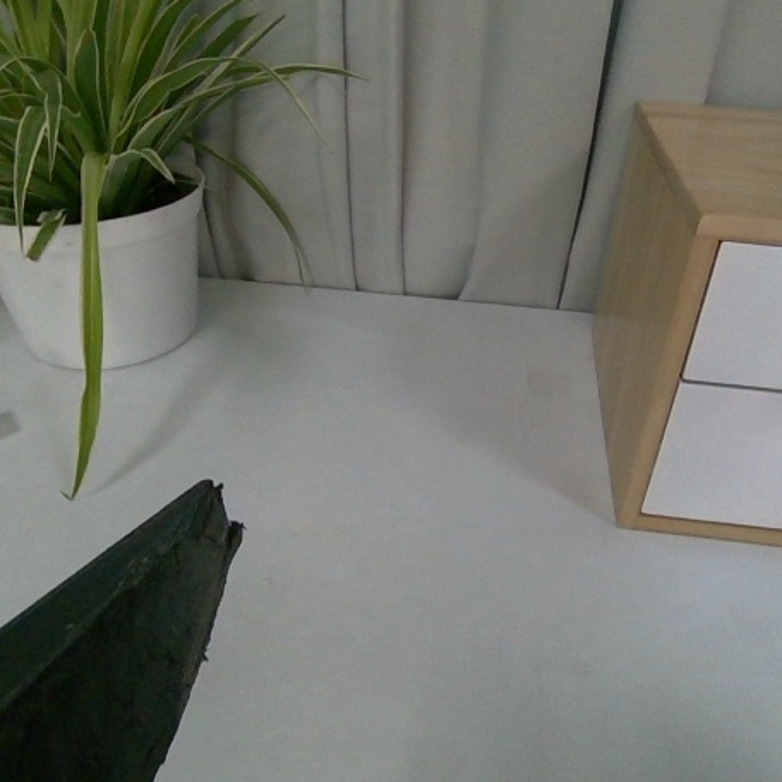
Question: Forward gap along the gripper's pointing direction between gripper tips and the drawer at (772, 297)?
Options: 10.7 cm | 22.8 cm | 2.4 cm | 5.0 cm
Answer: 22.8 cm

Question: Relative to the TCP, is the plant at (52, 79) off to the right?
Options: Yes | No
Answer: No

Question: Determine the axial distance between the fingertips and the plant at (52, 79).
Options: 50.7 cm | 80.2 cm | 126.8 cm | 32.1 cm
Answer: 32.1 cm

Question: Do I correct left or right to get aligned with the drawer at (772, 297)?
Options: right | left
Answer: right

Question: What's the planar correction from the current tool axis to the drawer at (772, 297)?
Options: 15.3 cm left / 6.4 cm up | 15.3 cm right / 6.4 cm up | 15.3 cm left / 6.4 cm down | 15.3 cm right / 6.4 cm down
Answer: 15.3 cm right / 6.4 cm down

